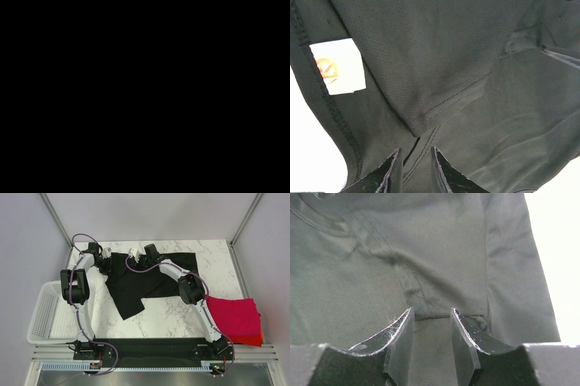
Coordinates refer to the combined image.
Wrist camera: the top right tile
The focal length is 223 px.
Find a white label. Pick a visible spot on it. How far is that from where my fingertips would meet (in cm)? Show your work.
Where the fingertips would meet: pixel (415, 153), depth ≈ 14.9 cm
White label: pixel (338, 65), depth ≈ 12.9 cm
Forward = object depth − fingertip depth = 12.9 − 14.9 = -2.0 cm
Right of the fingertips ≈ -4.5 cm
Down from the fingertips ≈ -5.4 cm
Straight-line distance = √(forward² + right² + down²) = √((-2.0)² + (-4.5)² + (-5.4)²) = 7.3 cm
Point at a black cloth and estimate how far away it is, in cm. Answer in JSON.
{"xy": [460, 56], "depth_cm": 16.4}
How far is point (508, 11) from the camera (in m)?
0.166
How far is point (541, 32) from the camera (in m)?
0.191
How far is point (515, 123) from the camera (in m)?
0.230
